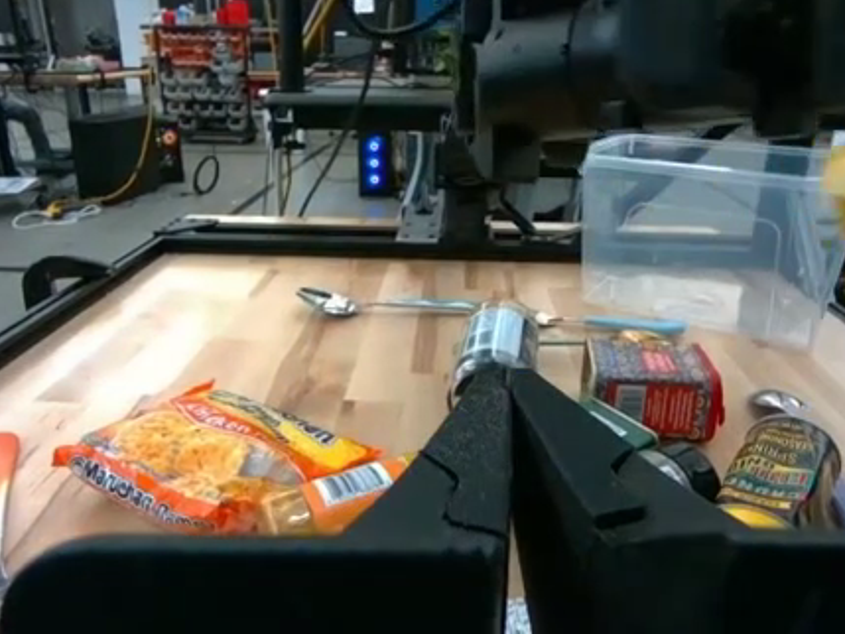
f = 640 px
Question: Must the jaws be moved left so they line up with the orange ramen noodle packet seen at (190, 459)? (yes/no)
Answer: yes

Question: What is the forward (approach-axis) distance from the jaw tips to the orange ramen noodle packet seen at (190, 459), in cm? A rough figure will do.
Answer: 18 cm

